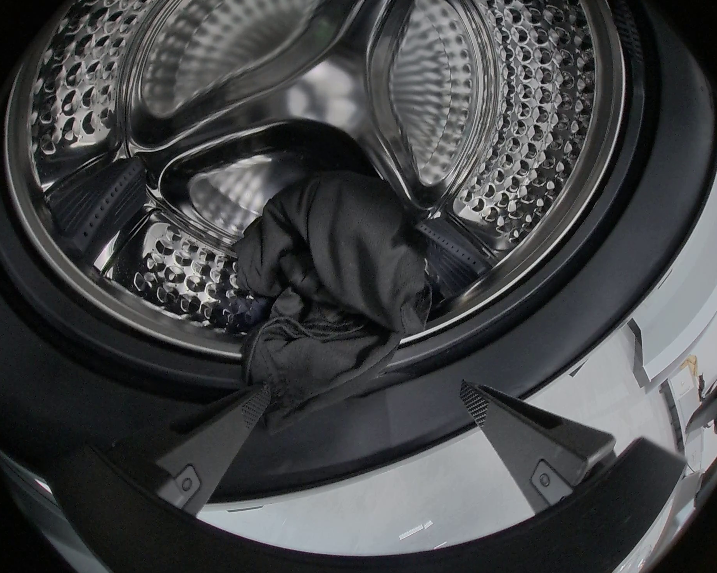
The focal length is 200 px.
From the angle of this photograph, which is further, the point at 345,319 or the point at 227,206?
the point at 227,206

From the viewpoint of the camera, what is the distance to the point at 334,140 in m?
0.20

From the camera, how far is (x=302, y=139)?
0.19 m

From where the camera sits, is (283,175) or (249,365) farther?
(283,175)

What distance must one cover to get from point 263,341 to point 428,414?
0.377 ft

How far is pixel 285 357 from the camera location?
0.396 feet

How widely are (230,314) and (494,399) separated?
254 mm

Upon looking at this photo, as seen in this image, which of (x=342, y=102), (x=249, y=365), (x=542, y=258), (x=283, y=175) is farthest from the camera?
(x=283, y=175)

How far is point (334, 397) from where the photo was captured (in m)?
0.12

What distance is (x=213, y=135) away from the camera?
0.16 meters

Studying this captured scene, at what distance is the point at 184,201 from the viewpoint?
204 mm

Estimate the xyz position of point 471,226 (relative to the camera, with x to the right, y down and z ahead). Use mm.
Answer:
(176, -93, 282)

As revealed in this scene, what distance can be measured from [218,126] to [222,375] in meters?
0.25

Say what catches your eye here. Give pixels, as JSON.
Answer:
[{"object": "dark door seal", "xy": [632, 243]}, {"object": "black garment", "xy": [330, 274]}, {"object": "perforated steel drum", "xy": [524, 104]}]

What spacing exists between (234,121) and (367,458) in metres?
0.32

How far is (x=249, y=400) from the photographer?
0.08m

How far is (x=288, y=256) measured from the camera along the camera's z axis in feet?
0.56

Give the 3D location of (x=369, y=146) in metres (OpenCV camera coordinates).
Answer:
(0.013, -0.169, 0.212)
